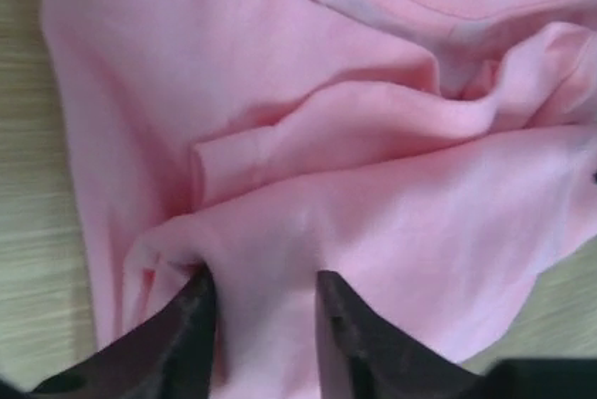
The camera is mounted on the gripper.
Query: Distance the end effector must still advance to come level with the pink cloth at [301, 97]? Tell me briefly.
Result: 47 mm forward.
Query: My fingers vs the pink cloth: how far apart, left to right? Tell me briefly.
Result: For the pink cloth: 9 mm right.
